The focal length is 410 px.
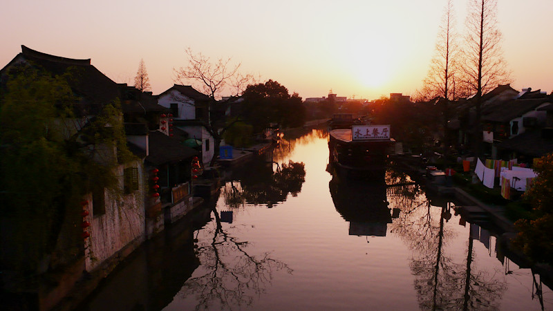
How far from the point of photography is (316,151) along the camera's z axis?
214 ft

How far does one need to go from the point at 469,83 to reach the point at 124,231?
2614 centimetres

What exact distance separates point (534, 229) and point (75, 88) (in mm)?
16052

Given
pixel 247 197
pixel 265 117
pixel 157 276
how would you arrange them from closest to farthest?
pixel 157 276
pixel 247 197
pixel 265 117

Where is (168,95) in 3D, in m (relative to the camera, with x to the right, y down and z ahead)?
(-11.43, -6.39, 43.72)

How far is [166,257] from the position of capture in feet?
54.9

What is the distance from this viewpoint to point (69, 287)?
38.2 ft

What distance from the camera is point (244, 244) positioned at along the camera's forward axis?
18.7 metres

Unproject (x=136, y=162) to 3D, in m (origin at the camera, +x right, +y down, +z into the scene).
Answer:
(-5.68, 0.29, 16.80)

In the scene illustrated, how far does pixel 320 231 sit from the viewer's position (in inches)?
802

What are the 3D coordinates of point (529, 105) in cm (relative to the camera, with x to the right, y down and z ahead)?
(2070, -411, 3391)

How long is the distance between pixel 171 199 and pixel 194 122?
18445mm

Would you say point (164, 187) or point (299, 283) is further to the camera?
point (164, 187)

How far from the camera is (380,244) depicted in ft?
61.3

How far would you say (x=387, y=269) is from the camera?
15508 millimetres

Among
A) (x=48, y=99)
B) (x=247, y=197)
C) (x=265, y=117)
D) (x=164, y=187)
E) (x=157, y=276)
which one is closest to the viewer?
(x=48, y=99)

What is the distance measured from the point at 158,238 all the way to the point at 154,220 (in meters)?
0.83

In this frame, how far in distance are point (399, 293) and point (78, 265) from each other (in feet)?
32.3

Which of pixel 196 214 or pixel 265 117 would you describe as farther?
pixel 265 117

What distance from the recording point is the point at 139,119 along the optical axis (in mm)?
22984

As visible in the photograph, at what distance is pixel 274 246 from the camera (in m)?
18.2

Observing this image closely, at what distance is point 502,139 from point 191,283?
30.6 metres

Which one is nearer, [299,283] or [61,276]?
[61,276]
